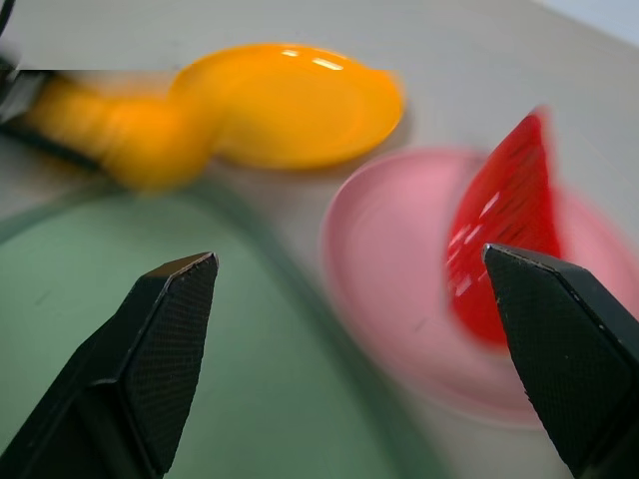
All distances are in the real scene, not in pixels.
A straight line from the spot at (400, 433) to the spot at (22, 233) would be 25.0 centimetres long.
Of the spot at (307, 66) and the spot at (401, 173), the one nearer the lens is the spot at (401, 173).
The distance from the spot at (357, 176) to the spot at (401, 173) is 4.2 centimetres.
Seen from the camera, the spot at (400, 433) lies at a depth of 18.7 centimetres.
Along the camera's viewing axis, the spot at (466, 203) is 25.0 centimetres out.
